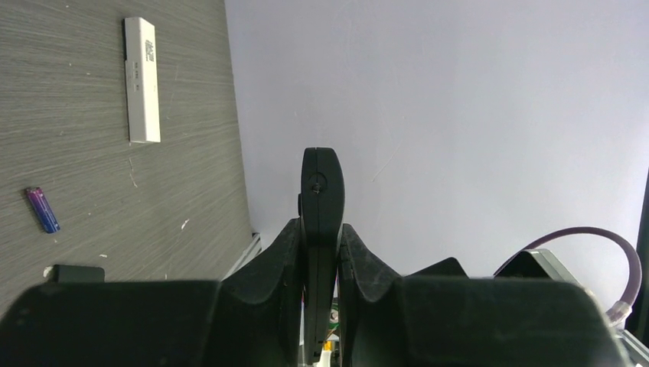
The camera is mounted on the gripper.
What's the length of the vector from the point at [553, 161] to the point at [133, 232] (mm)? 852 millimeters
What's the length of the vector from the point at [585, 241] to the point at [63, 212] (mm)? 1014 millimeters
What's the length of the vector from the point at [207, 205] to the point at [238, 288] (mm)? 570 millimeters
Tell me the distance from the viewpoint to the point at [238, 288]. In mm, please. 73 millimeters
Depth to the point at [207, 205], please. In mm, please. 607 millimeters
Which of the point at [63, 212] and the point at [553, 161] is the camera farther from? The point at [553, 161]
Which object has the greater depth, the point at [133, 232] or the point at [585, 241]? The point at [585, 241]
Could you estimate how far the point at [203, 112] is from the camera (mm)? 601 millimeters
